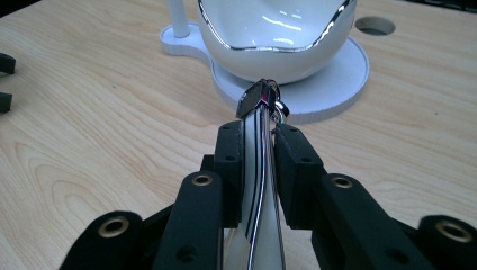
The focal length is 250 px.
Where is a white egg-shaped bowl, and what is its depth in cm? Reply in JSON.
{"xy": [273, 39], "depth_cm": 25.1}
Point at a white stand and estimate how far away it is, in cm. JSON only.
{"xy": [318, 97], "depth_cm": 22.8}
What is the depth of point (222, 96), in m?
0.253
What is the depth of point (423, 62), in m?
0.269
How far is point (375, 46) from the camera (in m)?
0.293
